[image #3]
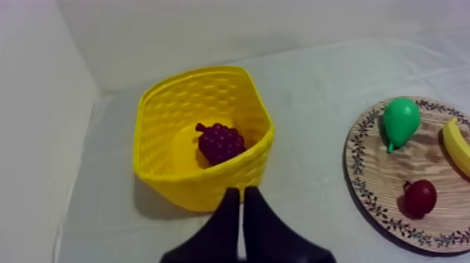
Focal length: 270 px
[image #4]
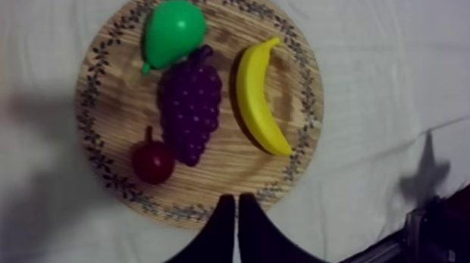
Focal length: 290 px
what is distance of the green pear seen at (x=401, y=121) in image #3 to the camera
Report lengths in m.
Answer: 0.383
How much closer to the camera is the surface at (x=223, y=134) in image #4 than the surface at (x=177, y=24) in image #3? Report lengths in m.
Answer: 0.231
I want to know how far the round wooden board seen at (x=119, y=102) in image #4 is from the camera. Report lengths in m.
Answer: 0.338
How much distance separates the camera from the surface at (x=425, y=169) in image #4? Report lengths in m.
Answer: 0.488
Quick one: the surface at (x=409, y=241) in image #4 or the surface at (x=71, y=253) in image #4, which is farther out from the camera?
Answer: surface at (x=409, y=241) in image #4
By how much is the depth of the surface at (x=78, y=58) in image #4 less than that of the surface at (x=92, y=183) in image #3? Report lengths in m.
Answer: 0.153
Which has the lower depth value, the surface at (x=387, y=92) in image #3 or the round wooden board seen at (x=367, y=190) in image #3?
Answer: round wooden board seen at (x=367, y=190) in image #3
